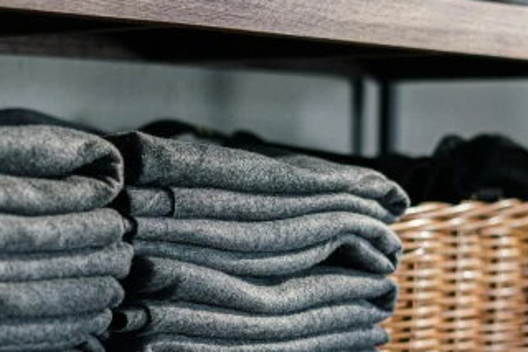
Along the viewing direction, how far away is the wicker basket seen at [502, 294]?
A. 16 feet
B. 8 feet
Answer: B. 8 feet
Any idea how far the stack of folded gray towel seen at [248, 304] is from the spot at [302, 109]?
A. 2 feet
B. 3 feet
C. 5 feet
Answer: B. 3 feet
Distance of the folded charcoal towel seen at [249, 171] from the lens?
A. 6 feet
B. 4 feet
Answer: A. 6 feet
